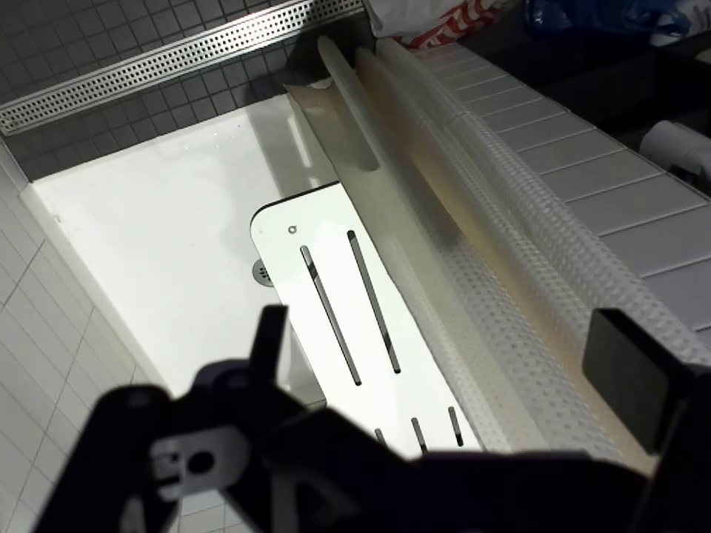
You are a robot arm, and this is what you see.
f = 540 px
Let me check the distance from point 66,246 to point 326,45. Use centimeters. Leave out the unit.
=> 93
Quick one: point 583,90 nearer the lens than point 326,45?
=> yep
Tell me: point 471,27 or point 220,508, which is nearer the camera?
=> point 471,27
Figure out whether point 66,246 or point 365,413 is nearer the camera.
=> point 365,413
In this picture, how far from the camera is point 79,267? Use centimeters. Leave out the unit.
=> 157
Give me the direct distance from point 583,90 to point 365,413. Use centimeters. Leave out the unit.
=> 86
